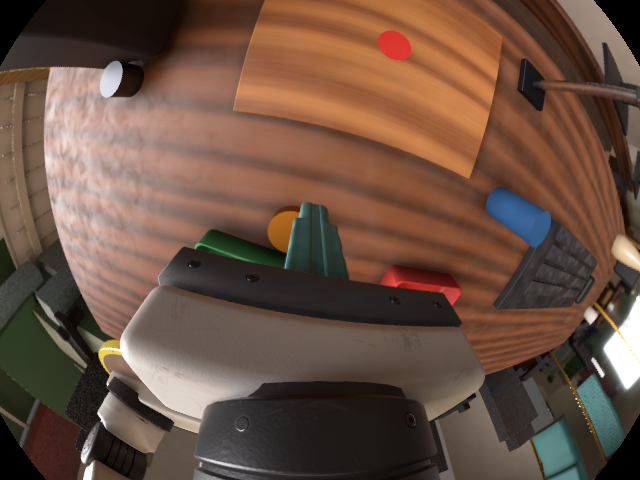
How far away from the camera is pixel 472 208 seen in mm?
250

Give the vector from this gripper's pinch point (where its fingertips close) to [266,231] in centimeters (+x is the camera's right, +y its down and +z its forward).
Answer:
(-5.7, 1.0, 7.3)

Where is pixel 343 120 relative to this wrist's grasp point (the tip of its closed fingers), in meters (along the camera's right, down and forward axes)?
(0.029, -0.096, 0.006)

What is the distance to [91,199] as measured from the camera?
214 mm

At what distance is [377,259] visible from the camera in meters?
0.282

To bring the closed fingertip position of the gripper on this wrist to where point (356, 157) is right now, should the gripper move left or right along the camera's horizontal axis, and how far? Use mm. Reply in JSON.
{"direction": "right", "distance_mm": 45}

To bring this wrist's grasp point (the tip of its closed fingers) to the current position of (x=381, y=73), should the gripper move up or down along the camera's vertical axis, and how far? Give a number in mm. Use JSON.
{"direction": "up", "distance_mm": 144}

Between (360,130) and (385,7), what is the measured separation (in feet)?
0.493

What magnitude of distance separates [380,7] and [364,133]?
150 mm

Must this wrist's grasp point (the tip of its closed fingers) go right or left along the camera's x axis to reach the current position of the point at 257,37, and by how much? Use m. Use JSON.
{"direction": "left", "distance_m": 0.054}

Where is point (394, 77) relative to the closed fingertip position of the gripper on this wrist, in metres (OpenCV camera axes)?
(0.081, -0.142, -0.017)

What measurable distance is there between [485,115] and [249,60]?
26.9 centimetres

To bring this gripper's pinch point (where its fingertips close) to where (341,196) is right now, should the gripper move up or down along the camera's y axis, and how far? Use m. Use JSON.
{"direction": "up", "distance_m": 0.028}

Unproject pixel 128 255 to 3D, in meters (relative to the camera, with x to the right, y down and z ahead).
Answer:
(-0.319, 0.026, 0.267)

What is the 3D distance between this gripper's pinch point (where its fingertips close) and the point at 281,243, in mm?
75

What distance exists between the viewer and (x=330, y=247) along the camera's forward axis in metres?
0.119

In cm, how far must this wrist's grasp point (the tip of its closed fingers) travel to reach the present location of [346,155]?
8.4

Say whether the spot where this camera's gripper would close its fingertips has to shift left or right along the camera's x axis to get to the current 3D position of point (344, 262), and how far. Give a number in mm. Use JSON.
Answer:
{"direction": "right", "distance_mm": 19}

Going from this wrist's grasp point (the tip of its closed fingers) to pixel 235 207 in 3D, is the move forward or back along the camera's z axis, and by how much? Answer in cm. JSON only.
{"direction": "forward", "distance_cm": 5.6}

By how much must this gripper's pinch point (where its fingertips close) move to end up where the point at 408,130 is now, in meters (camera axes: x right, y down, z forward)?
(0.098, -0.094, 0.011)
